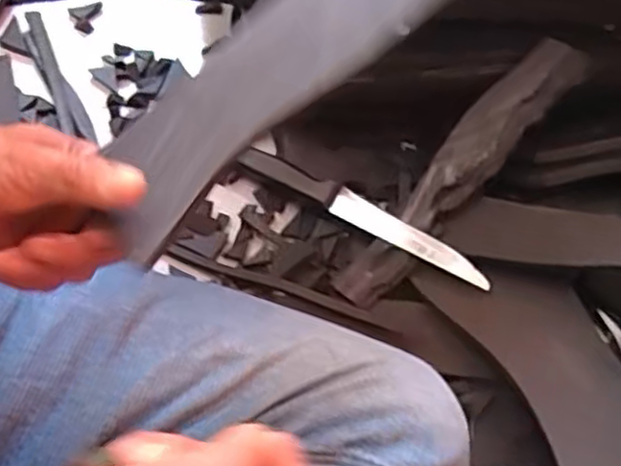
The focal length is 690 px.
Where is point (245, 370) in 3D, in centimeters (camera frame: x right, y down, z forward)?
(-3.9, 8.1, 41.1)

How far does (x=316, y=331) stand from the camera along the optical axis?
1.435ft

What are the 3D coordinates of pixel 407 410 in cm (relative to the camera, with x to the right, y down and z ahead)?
(5.6, 10.2, 40.4)

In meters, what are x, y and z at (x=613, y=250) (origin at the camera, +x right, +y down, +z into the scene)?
(0.208, 0.012, 0.482)

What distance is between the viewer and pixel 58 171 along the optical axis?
29.8 centimetres

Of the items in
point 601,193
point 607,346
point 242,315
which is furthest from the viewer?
point 601,193

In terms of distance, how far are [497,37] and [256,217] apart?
9.71 inches

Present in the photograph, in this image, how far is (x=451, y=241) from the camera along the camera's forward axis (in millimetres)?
539

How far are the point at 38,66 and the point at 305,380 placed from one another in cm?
44.5

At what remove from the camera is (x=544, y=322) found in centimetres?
51.1

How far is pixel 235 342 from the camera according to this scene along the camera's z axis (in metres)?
0.420

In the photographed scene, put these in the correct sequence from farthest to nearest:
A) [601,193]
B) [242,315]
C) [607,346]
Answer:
[601,193] > [607,346] > [242,315]

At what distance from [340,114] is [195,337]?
0.975 ft

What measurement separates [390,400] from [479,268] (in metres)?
0.165

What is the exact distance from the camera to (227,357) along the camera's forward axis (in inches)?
16.30

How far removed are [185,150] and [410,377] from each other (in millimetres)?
201

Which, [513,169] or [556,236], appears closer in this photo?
[556,236]

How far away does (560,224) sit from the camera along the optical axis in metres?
0.517

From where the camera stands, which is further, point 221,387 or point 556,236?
point 556,236

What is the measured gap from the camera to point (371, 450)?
0.389 metres

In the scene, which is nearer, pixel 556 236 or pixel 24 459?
pixel 24 459

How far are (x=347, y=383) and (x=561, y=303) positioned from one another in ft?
0.670

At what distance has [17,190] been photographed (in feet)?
0.994
